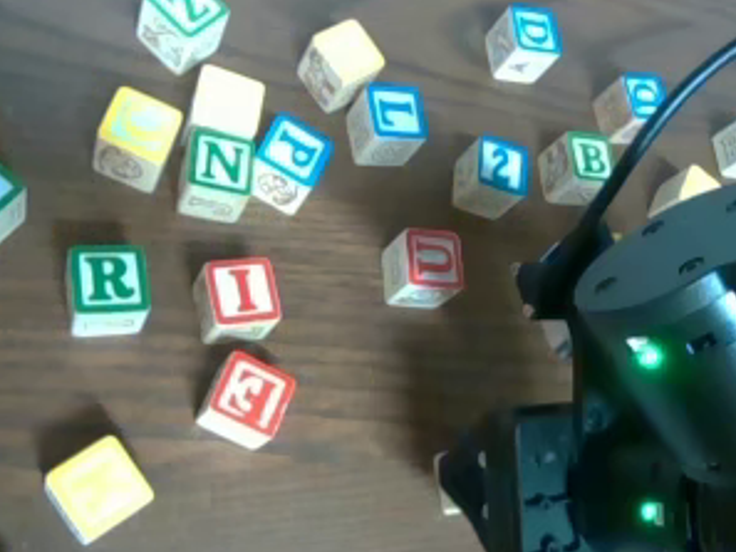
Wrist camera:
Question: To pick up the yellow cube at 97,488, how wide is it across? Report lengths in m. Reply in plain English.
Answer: I'd put it at 0.031 m.

